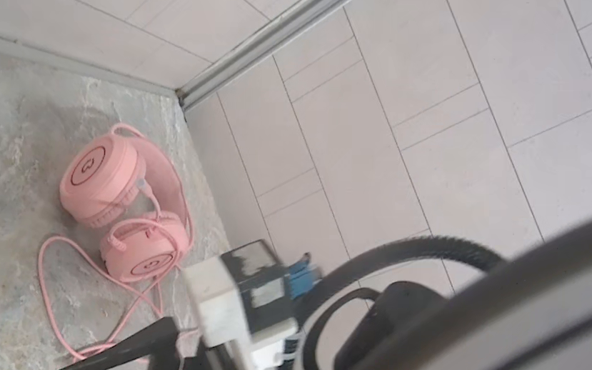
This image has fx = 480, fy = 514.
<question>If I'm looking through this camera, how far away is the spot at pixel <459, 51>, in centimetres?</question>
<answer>~76.8 cm</answer>
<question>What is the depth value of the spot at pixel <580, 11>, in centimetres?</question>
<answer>~72.0 cm</answer>
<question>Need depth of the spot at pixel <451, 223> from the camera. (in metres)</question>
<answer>~0.767 m</answer>
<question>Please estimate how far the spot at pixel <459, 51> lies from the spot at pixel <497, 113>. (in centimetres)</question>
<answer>~9.9 cm</answer>
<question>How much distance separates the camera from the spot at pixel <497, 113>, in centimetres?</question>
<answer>~75.0 cm</answer>
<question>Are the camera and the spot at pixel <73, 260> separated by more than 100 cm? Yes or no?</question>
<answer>no</answer>
